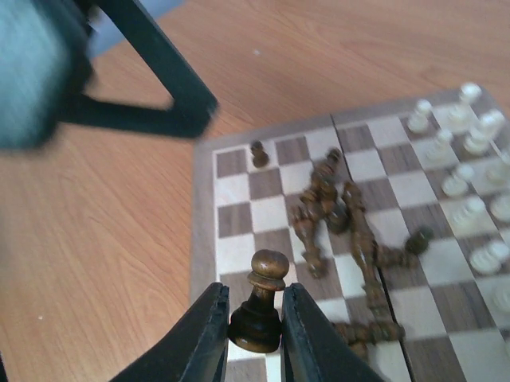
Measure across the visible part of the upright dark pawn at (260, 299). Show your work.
True size ≈ 2.8 cm
Edge pixels: (251, 352), (270, 250)
Apparent size = √((270 - 251)² + (352 - 250)²) = 104 px
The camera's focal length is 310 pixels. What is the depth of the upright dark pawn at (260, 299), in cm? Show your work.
Depth = focal length × true size / apparent size = 310 × 2.8 / 104 = 8.3 cm
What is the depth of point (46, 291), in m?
0.295
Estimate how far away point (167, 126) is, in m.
0.102
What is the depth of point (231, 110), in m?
0.376
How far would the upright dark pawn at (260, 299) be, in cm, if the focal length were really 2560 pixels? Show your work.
Depth = focal length × true size / apparent size = 2560 × 2.8 / 104 = 68.9 cm
